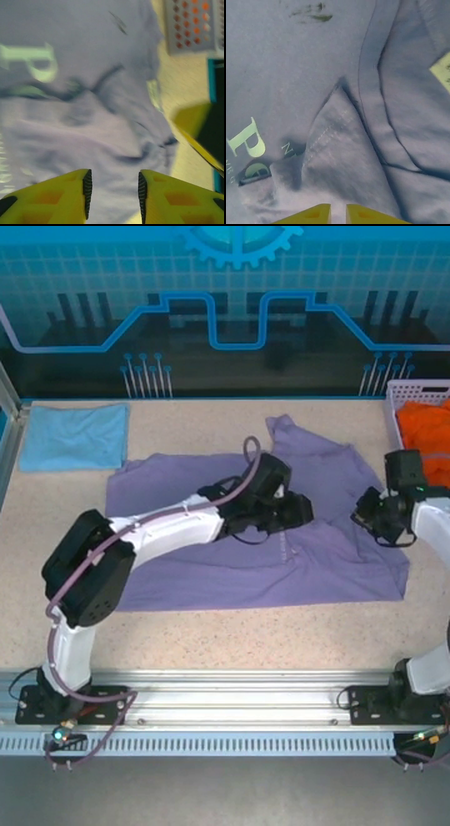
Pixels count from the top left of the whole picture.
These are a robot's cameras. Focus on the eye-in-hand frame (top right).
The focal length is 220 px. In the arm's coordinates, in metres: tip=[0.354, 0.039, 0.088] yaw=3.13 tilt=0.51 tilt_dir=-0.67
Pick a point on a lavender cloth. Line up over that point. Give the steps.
Lavender cloth: at (340, 148)
Spot straight below the gripper: (379, 166)
Offset right in the picture: about -0.031 m
Offset up in the picture: about 0.011 m
Picture right, in the arm's axes = (cos(yaw), sin(yaw)) = (cos(3.13), sin(3.13)) = (-1.000, 0.012)
Picture up, in the arm's axes = (-sin(yaw), cos(yaw)) = (-0.012, -1.000)
Move = offset right * picture right + offset up * picture up = -0.031 * (-1.000, 0.012) + 0.011 * (-0.012, -1.000) = (0.031, -0.011) m
New position = tip + move = (0.354, 0.039) + (0.031, -0.011) = (0.385, 0.028) m
Length of the move = sqrt(0.031^2 + (-0.011)^2) = 0.033 m
Lined up to begin with (within 0.02 m)? 0.033 >= 0.02, so no
